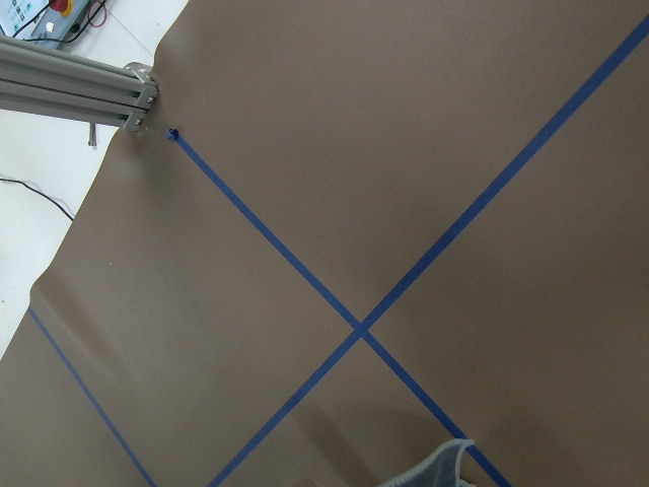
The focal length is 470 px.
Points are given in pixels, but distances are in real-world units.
[request] How far would I have to move to get from the spot at pixel <66, 297> to the spot at pixel <592, 213> in a straight line? No need to be exact. Say it as you would aloud.
[reply] six hundred eighty-six millimetres
[request] How far would I have to move to get from the spot at pixel <174, 324> to the spot at pixel <145, 432> in a straight line? No need to be exact. Say it as you would aloud.
[reply] one hundred seventy-two millimetres
[request] How far would I have to move to get from the spot at pixel <74, 18> to the spot at pixel <34, 136> in a straight line? No need to be exact. Say it as you would aloud.
[reply] two hundred forty-three millimetres
[request] How far off is the spot at pixel <145, 432> from whoever took this picture? No need to be exact. Say it as you would aloud.
[reply] six hundred forty-four millimetres
